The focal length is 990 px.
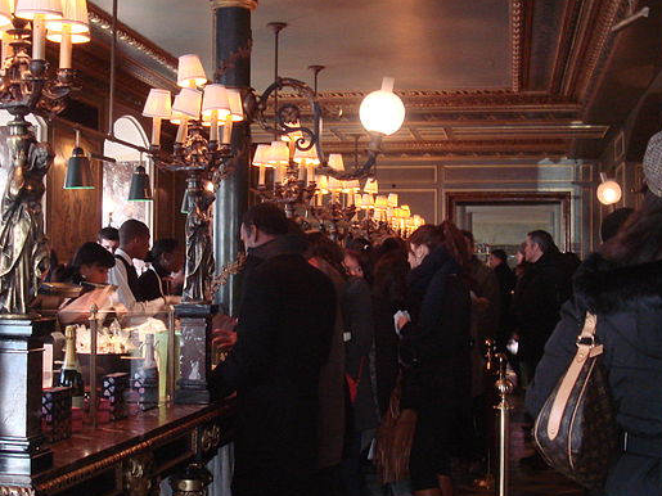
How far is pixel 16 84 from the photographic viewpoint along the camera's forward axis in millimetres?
2680

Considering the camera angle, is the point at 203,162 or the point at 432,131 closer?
the point at 203,162

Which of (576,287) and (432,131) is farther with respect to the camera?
(432,131)

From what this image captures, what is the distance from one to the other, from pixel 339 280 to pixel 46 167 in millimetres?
2489

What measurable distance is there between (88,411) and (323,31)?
26.0 ft

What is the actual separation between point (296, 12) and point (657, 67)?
3.68 meters

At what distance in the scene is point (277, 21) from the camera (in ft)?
33.4

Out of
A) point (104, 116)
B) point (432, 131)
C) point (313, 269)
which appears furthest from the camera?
point (432, 131)

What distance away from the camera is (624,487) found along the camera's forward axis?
2.09 meters

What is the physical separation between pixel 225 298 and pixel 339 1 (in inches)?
177

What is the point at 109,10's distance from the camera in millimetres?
10011

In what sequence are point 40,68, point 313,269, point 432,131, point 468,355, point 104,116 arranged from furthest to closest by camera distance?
point 432,131
point 104,116
point 468,355
point 313,269
point 40,68

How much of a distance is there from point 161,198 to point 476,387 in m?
8.37

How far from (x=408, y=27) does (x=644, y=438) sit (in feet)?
28.7

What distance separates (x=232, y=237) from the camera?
5819 mm

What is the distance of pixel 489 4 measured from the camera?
9.59 m

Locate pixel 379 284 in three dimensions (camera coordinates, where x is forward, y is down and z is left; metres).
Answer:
(5.85, 0.22, -0.29)

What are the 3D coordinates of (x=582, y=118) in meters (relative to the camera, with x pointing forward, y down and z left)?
(14.45, -1.85, -3.60)

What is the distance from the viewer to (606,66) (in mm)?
10408

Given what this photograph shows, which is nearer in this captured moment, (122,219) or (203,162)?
(203,162)

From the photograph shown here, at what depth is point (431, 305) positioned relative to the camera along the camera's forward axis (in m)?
5.01

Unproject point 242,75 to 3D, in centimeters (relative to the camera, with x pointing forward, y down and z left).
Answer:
(571, -99, 51)

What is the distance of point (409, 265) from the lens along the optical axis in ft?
22.4
